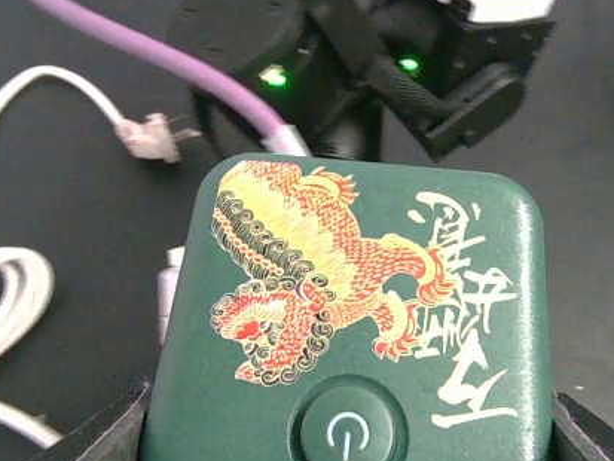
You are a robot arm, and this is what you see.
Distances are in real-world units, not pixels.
1. What distance is there between pixel (372, 58) and pixel (217, 296)?
0.18 metres
2. Which sits further from the lens, pixel (40, 424) or pixel (372, 58)?
pixel (40, 424)
3. What distance is there between pixel (5, 180) and pixel (335, 185)?
0.39 metres
4. i need the depth for pixel (217, 296)
0.09 metres
5. What's the camera depth reading for pixel (335, 185)?
0.09 metres
6. For this image, determine the depth of pixel (192, 445).
0.08 metres
